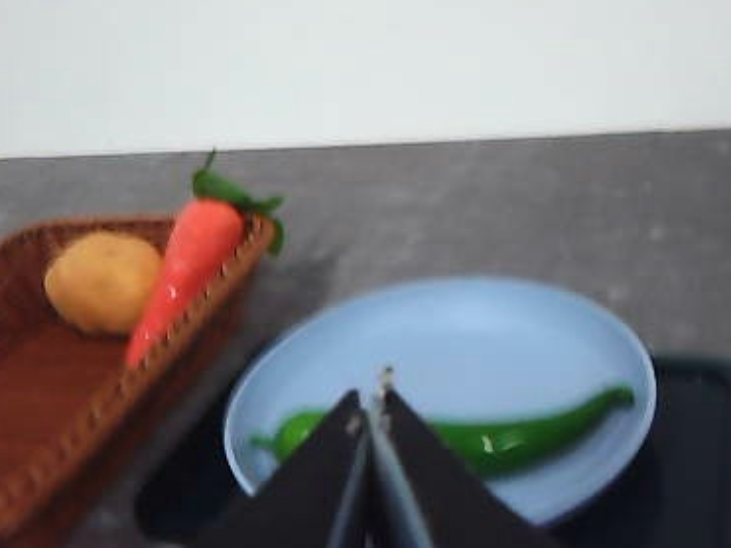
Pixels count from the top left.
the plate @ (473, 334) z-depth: 0.47 m.
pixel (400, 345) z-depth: 0.47 m.
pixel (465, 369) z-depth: 0.45 m.
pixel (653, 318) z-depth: 0.48 m.
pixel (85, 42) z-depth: 0.85 m.
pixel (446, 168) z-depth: 0.72 m.
